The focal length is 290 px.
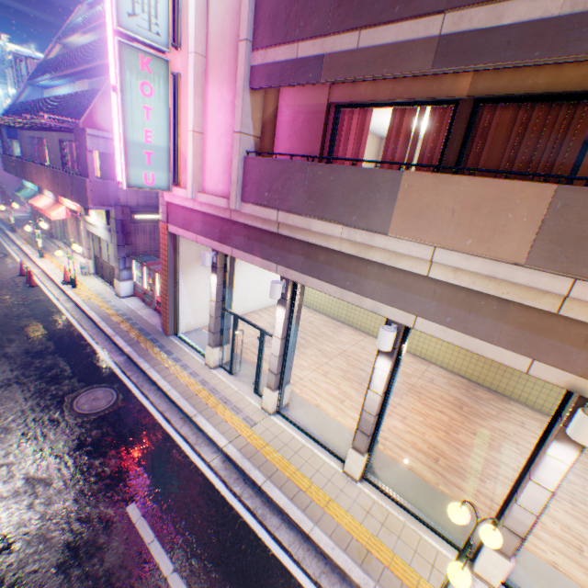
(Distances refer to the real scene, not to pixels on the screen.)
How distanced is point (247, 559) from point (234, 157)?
8.45m

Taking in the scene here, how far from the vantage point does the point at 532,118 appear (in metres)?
5.00

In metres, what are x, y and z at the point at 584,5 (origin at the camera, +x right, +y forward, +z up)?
(3.27, 3.31, 3.25)

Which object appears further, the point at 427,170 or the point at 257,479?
the point at 257,479

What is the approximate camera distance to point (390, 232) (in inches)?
204

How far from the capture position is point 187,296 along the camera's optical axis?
1194 cm

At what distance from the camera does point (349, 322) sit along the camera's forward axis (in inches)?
595

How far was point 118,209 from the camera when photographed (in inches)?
517

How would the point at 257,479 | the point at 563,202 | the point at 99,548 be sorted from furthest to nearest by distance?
1. the point at 257,479
2. the point at 99,548
3. the point at 563,202

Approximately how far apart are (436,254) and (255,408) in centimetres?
674

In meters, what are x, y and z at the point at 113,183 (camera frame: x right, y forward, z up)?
(-7.84, 12.77, 4.81)

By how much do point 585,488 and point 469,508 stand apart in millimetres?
3816

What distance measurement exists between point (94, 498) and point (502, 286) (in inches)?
341

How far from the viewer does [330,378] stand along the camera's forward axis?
35.4 ft

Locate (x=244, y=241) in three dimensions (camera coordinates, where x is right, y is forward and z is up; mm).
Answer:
(-1333, 7973, 1433)

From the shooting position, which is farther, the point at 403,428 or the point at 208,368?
the point at 208,368

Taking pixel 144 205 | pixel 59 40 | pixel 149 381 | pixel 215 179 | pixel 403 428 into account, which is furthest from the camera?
pixel 59 40

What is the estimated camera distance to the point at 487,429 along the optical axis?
9406 mm

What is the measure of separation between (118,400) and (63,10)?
65781mm

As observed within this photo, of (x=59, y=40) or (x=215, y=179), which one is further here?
(x=59, y=40)

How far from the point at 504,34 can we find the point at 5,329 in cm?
1619

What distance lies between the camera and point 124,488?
21.0 feet

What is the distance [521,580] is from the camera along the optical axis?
5.63 metres
